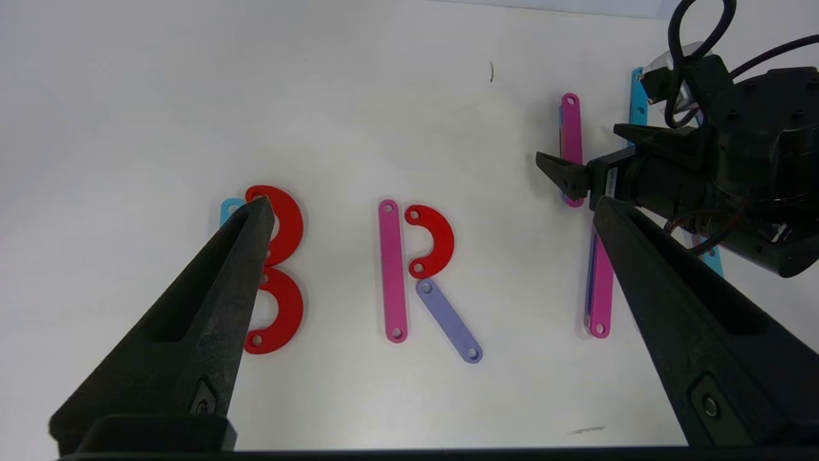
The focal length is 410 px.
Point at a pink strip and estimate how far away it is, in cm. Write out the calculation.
Location: (388, 207)
Edge pixels: (388, 199), (396, 343)
Size in the image = sqrt((396 - 388)^2 + (343 - 199)^2) = 144 px
Real size ≈ 13.0 cm
Depth = focal length * real size / size in the image = 410 * 13.0 / 144 = 37.0 cm
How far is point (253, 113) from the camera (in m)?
0.39
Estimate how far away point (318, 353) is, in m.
0.35
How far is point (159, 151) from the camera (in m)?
0.36
